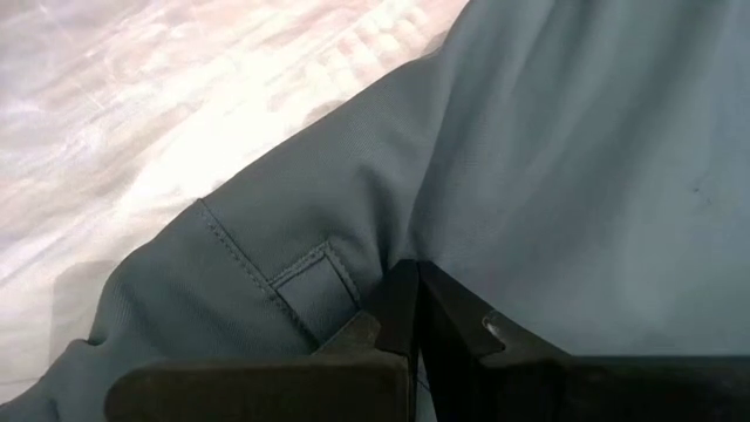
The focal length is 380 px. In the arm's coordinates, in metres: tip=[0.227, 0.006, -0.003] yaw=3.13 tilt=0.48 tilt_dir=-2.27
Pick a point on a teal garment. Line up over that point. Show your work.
Teal garment: at (534, 162)
Spot straight below the gripper: (411, 280)
Gap right in the image ~ 0.043 m
Gap up in the image ~ 0.035 m
Image right, in the arm's axes = (cos(yaw), sin(yaw)) = (cos(3.13), sin(3.13)) = (-1.000, 0.012)
Image up, in the arm's axes = (-sin(yaw), cos(yaw)) = (-0.012, -1.000)
Move = gap right * image right + gap up * image up = 0.043 * (-1.000, 0.012) + 0.035 * (-0.012, -1.000) = (-0.043, -0.034) m
Target = tip + move = (0.227, 0.006) + (-0.043, -0.034) = (0.184, -0.028) m
Distance to move = sqrt((-0.043)**2 + (-0.034)**2) = 0.055 m
Lined up before the move (within 0.02 m)? 0.055 >= 0.02, so no
